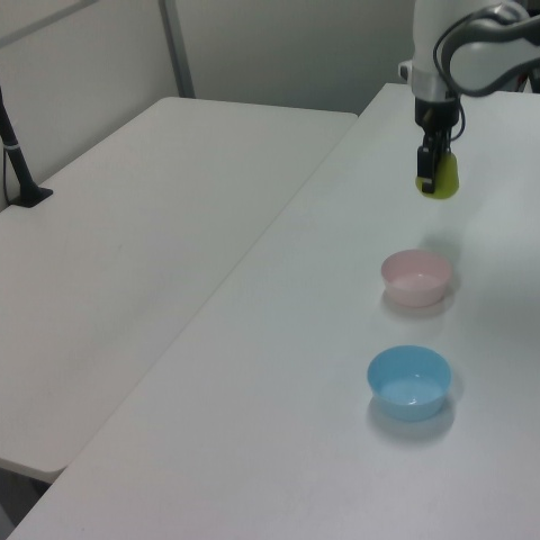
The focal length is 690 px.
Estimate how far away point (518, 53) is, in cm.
91.0
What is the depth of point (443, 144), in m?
1.154
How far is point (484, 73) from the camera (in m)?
0.933
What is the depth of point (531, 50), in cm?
90.2
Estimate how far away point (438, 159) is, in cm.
116.2
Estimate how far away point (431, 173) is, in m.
1.147
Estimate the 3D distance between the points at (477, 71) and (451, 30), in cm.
11.9
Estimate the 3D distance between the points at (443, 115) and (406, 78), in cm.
9.4
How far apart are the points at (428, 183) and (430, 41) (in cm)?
25.0
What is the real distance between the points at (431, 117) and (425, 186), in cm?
12.8
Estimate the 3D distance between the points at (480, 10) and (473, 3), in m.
0.015
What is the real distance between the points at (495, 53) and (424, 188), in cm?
32.0
